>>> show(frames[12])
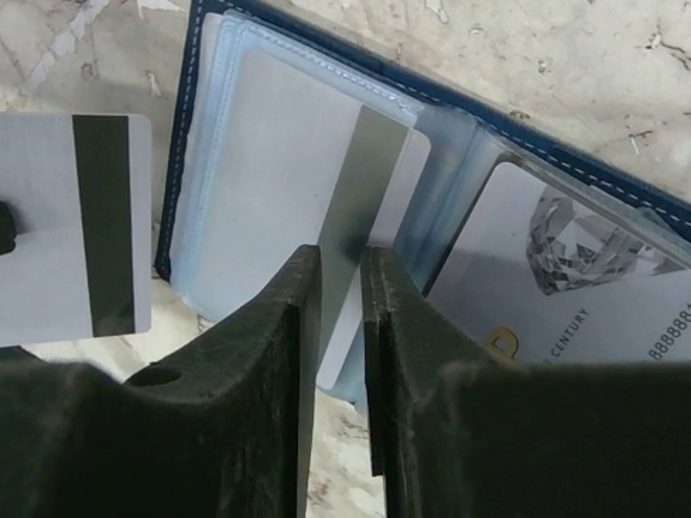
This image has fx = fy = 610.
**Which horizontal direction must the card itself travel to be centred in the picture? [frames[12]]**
right

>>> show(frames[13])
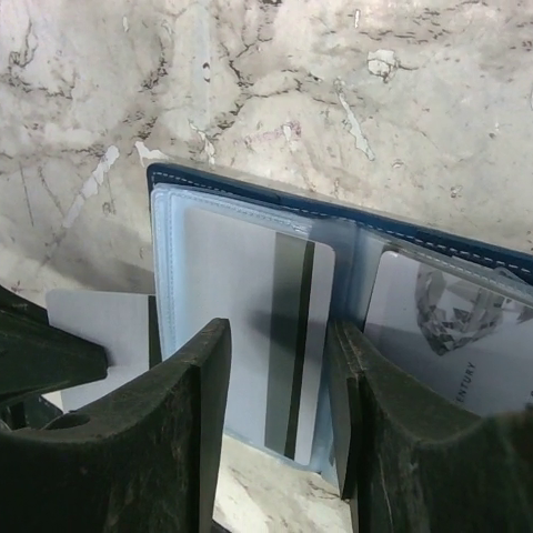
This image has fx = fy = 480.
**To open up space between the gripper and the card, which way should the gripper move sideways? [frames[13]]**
left

